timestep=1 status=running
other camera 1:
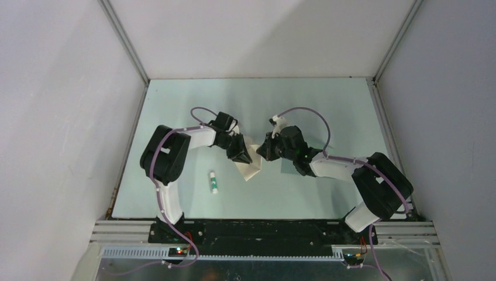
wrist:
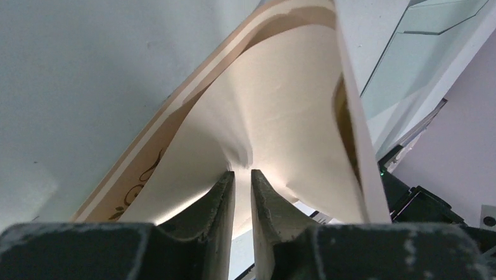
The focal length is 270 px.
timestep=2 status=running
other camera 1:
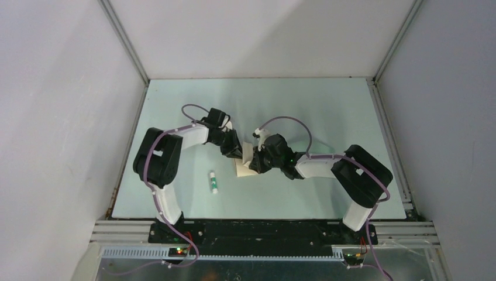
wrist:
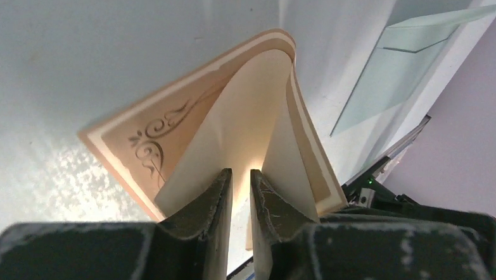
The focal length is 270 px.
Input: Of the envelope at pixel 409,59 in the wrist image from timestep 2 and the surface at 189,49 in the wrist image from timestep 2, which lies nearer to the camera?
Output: Looks like the surface at 189,49 in the wrist image from timestep 2.
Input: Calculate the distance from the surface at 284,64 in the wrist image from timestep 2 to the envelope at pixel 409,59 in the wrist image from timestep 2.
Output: About 0.232 metres apart.
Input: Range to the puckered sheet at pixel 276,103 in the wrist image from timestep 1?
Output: Looks like 0.134 metres.
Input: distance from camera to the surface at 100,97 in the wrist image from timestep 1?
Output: That's 0.075 metres.
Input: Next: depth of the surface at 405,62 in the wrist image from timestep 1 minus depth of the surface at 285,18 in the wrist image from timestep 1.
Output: About 0.141 metres further away.
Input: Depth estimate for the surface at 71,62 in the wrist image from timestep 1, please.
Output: Its depth is about 0.065 metres.
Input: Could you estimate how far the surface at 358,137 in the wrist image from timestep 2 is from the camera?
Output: I'd say 0.364 metres.
